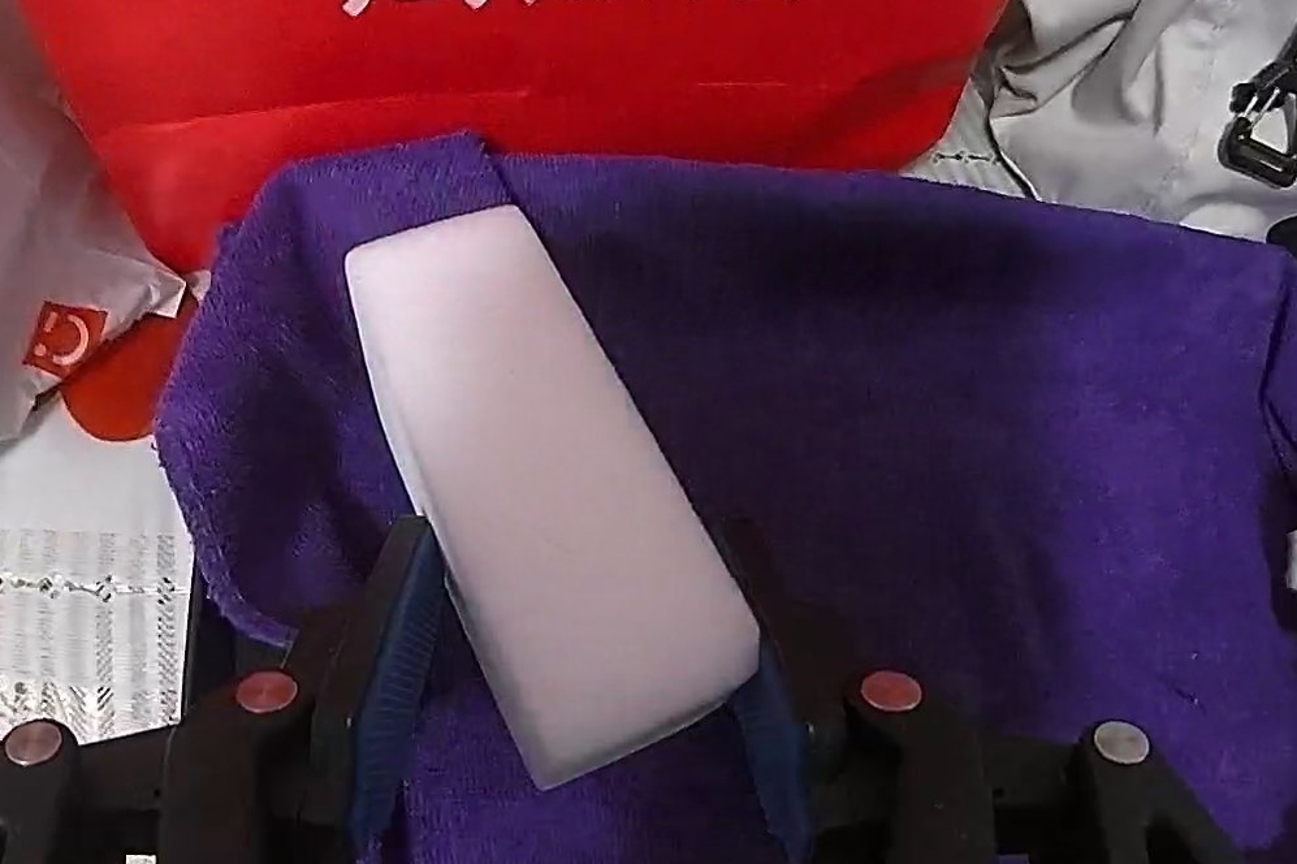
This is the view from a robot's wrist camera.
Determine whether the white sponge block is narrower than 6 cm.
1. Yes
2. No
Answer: 1.
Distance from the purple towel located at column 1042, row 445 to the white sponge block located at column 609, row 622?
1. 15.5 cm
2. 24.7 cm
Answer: 1.
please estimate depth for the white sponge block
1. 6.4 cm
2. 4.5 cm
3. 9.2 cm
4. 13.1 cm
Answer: 3.
